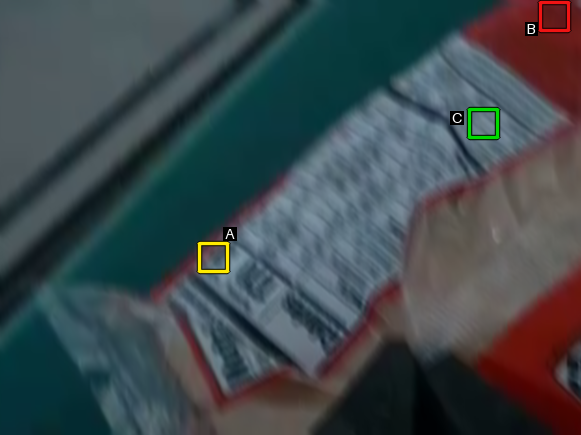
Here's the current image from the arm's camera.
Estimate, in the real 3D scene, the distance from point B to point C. 1.5 inches.
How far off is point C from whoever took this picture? 5.1 inches.
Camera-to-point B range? 5.6 inches.
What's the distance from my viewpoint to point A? 4.9 inches.
